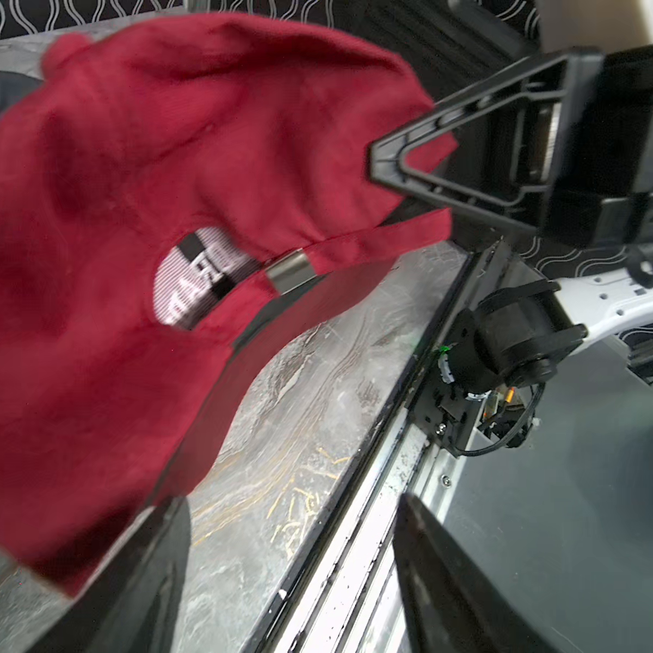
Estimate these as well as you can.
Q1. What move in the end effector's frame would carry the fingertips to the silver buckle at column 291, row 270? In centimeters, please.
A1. left by 0.1; up by 2.7; forward by 9.4

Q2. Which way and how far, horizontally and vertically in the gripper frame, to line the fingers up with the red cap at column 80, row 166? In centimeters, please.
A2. left by 6.5; up by 7.4

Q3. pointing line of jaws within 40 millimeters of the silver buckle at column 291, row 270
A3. Yes

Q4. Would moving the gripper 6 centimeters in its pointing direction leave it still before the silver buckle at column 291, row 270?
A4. Yes

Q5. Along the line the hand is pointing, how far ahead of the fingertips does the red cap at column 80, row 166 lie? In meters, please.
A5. 0.056

